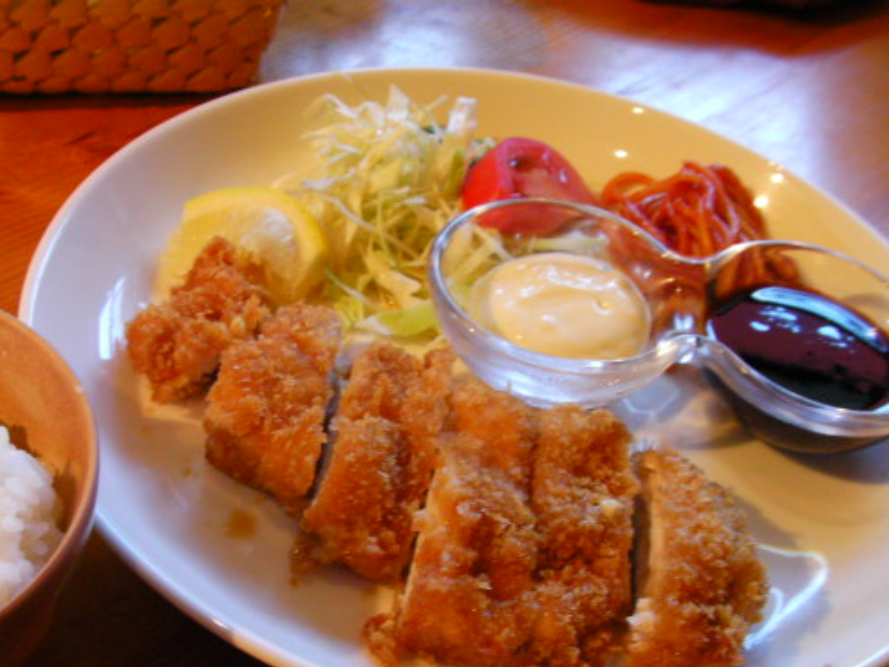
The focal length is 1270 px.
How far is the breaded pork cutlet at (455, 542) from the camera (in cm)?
31.6
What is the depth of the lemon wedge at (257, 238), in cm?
37.7
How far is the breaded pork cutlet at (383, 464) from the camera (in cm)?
33.1
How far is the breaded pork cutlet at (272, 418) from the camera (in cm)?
34.4
